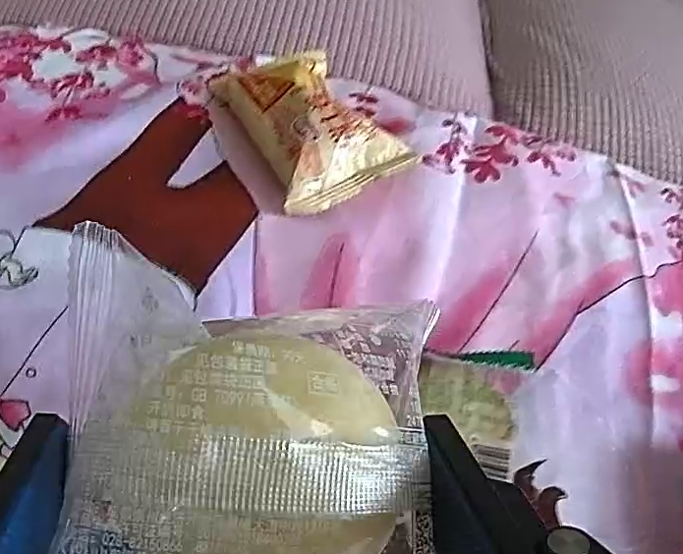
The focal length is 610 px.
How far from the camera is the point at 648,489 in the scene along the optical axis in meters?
0.225

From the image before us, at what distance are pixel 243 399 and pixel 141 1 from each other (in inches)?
15.43

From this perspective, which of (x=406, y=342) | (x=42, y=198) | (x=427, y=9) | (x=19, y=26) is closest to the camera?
(x=406, y=342)

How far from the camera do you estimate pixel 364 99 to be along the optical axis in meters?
0.339

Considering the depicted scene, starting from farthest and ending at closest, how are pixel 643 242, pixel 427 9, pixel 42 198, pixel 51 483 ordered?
pixel 427 9 → pixel 643 242 → pixel 42 198 → pixel 51 483

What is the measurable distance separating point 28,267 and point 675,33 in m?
0.584

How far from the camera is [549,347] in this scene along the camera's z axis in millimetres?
260

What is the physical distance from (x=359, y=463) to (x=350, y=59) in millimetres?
341

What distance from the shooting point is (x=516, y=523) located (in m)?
0.085

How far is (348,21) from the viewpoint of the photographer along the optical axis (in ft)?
1.371

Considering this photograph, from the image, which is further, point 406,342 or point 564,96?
point 564,96

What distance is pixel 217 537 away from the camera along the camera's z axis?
0.309 feet

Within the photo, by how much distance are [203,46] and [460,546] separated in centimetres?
36.0

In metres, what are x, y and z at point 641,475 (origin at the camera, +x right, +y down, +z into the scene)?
(0.132, 0.084, 0.228)

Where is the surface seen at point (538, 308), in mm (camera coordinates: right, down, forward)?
(92, 15, 271)

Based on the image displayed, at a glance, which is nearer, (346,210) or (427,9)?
(346,210)

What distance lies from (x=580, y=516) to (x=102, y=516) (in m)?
0.190

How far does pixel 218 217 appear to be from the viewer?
0.260 meters

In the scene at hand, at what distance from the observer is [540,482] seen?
0.727 feet

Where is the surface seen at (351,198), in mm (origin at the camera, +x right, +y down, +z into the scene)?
(5, -36, 281)

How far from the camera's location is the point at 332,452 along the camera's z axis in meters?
0.099

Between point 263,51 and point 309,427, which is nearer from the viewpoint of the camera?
point 309,427

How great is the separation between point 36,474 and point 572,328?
0.239 m
